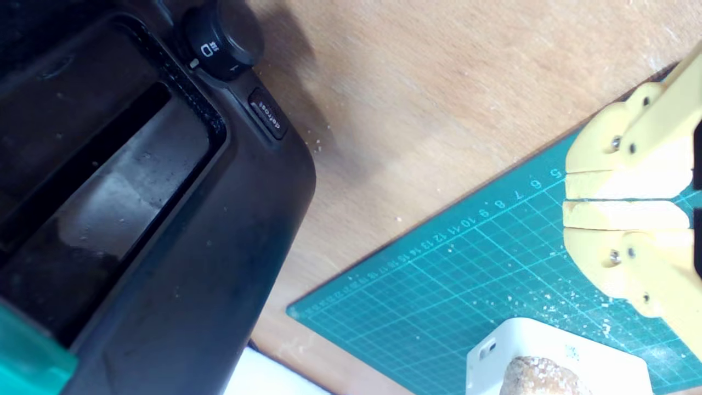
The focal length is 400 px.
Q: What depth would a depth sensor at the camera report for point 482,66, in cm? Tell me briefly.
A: Roughly 23.7 cm from the viewpoint.
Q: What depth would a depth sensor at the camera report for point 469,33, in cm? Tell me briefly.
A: Roughly 22.7 cm from the viewpoint.
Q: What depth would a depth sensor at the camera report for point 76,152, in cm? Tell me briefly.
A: Roughly 14.5 cm from the viewpoint.
